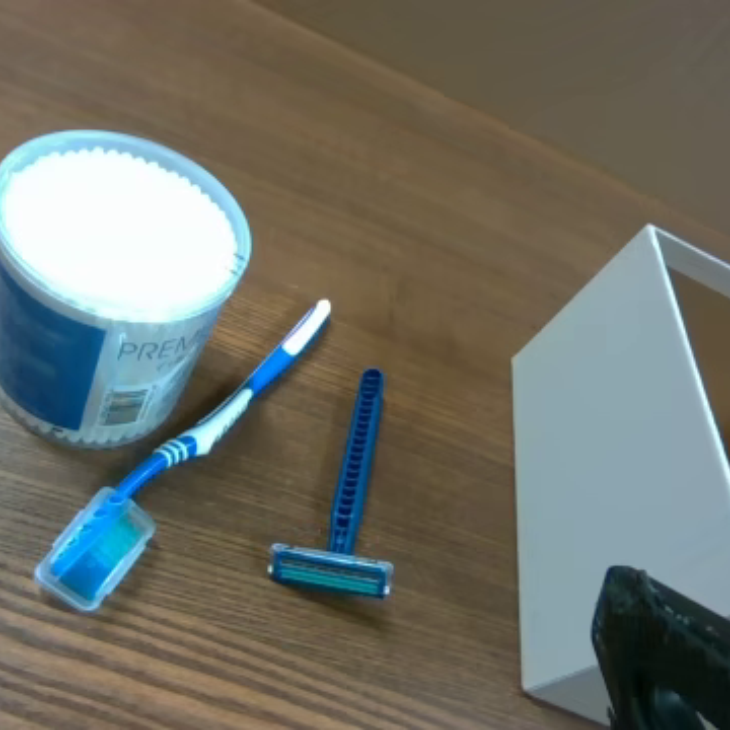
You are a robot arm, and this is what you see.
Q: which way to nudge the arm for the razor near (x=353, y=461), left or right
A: Pretty sure it's right.
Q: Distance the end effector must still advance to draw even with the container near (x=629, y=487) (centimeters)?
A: Looks like 12.6 centimeters.
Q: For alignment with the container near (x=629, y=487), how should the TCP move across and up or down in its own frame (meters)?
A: Go 0.127 meters to the right and 0.073 meters down.
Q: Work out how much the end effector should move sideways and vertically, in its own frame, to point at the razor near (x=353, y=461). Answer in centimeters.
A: Aligning the claw with the razor near (x=353, y=461) in the tool frame takes 2.9 centimeters to the right and 8.5 centimeters down.
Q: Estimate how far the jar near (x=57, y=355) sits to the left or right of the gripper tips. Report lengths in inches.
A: Estimate: 2.7 inches to the left.
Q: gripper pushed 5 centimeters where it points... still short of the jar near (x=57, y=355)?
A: Yes
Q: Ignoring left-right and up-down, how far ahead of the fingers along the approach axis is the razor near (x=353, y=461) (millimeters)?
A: The razor near (x=353, y=461): 160 millimeters.
